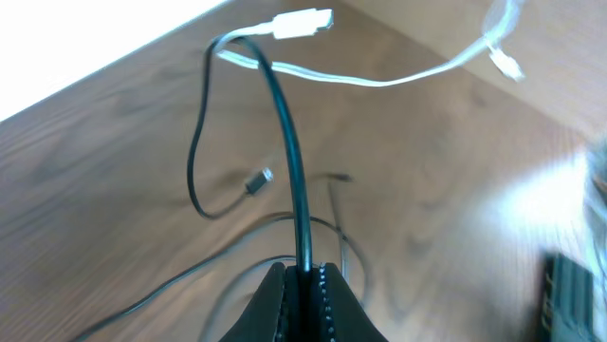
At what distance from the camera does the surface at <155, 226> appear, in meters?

0.374

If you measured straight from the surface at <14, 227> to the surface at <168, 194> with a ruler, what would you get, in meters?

0.162

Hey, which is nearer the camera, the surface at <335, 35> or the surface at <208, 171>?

surface at <208, 171>

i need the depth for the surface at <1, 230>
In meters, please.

0.338

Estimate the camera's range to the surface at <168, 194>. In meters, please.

0.399

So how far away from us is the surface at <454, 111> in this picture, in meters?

0.605

